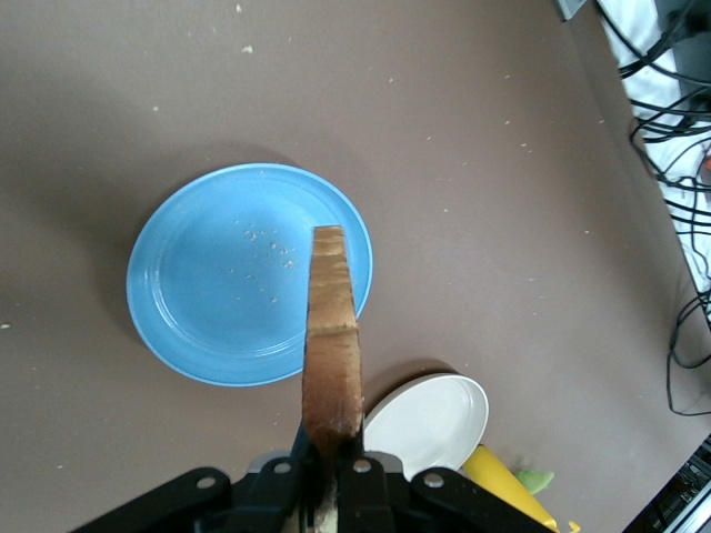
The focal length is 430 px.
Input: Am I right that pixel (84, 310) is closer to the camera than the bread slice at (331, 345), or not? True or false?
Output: false
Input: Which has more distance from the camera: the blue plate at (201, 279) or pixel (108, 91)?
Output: blue plate at (201, 279)
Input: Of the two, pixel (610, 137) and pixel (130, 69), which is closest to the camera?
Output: pixel (130, 69)
